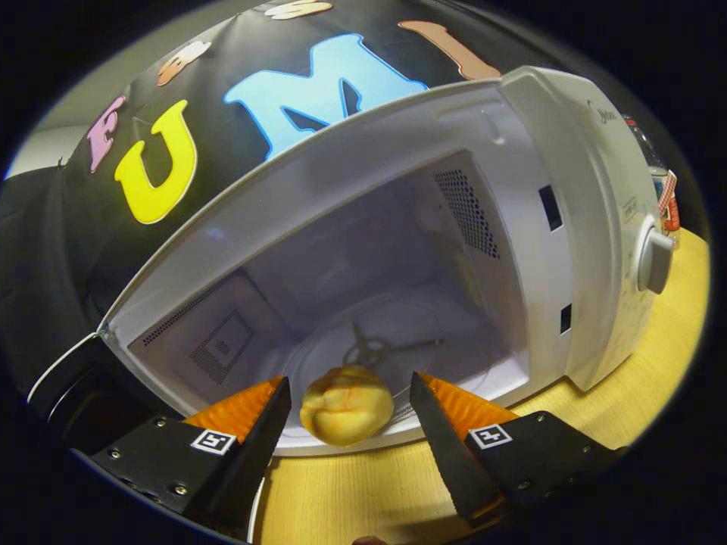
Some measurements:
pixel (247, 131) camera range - 0.376m.
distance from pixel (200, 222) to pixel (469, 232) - 0.150m.
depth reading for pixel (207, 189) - 0.411m.
